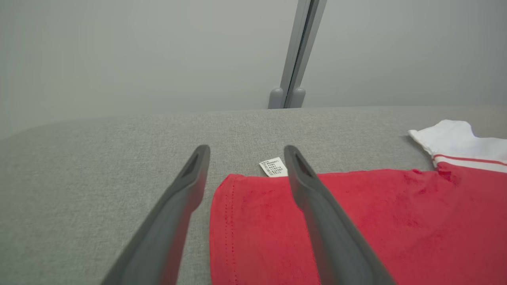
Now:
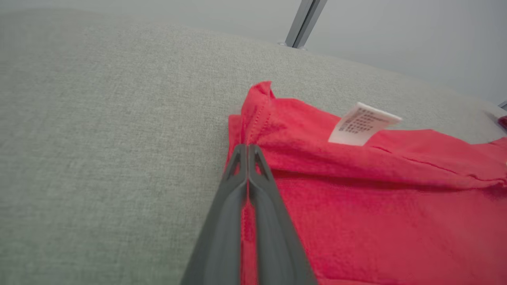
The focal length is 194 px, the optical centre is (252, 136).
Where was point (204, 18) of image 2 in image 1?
[196, 85]
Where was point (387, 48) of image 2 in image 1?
[386, 71]
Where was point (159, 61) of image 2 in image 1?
[142, 191]
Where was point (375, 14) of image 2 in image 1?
[365, 43]
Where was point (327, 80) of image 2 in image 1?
[331, 157]
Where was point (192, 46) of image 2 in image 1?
[178, 153]
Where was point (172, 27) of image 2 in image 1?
[158, 130]
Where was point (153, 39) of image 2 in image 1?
[138, 156]
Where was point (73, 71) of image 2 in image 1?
[53, 231]
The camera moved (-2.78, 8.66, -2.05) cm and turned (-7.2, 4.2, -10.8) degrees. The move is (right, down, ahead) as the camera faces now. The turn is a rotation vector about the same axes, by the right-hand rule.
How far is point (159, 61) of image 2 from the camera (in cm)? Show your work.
Match in image 1: (142, 191)
Lens distortion: small
Without the rotation = (142, 191) rotated by (7.2, -4.2, 10.8) degrees = (119, 144)
Parallax in y = 144 − 61 = 83 px
Pixels from centre = 144 − 136 = 8 px
Depth = (focal length × move down − pixels from centre × move ahead) ÷ parallax = (194 × 8.66 − 8 × (-2.05)) ÷ 83 = (1680.04 − (-16.4)) ÷ 83 = 1696.44 ÷ 83 = 20.4 cm
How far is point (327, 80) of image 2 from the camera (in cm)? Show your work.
Match in image 1: (331, 157)
Lens distortion: small
Without the rotation = (331, 157) rotated by (7.2, -4.2, 10.8) degrees = (311, 145)
Parallax in y = 145 − 80 = 65 px
Pixels from centre = 145 − 136 = 9 px
Depth = (focal length × move down − pixels from centre × move ahead) ÷ parallax = (194 × 8.66 − 9 × (-2.05)) ÷ 65 = (1680.04 − (-18.45)) ÷ 65 = 1698.49 ÷ 65 = 26.1 cm
